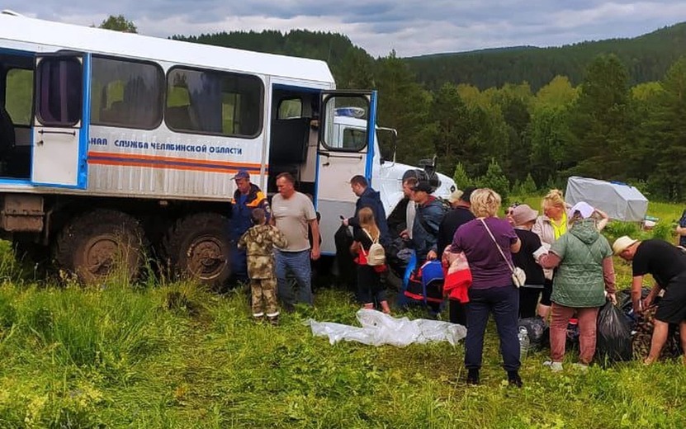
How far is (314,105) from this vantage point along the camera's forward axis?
9117mm

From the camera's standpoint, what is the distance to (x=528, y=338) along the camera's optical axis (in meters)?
6.32

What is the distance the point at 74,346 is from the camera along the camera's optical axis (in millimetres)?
5191

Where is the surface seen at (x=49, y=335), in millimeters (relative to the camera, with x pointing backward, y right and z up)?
(-5414, -2385, -981)

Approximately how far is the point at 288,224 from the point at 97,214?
7.75ft

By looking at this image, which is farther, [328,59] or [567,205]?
[328,59]

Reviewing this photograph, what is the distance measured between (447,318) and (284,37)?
37843mm

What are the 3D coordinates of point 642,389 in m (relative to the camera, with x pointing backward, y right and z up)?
(-5.18, 2.33, -1.36)

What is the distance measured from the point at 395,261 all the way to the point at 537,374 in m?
2.72

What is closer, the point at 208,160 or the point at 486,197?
the point at 486,197

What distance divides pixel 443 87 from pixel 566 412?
168ft

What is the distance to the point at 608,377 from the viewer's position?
532 centimetres

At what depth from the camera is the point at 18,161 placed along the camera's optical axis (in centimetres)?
801

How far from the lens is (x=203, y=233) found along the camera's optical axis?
27.4ft

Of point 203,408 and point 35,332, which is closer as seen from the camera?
point 203,408

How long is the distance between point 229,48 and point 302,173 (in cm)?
197

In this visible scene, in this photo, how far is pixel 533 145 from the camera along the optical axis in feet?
240

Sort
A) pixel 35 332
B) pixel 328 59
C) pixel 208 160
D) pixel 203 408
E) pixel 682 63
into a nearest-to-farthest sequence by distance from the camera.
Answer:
pixel 203 408
pixel 35 332
pixel 208 160
pixel 328 59
pixel 682 63

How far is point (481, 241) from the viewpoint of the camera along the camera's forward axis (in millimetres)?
5230

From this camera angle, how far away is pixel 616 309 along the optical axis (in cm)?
595

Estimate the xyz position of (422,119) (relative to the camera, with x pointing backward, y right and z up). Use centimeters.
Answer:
(-4681, 556, 669)

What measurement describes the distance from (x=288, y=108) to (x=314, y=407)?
19.0ft

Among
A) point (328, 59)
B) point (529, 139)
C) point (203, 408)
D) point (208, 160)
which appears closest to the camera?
point (203, 408)
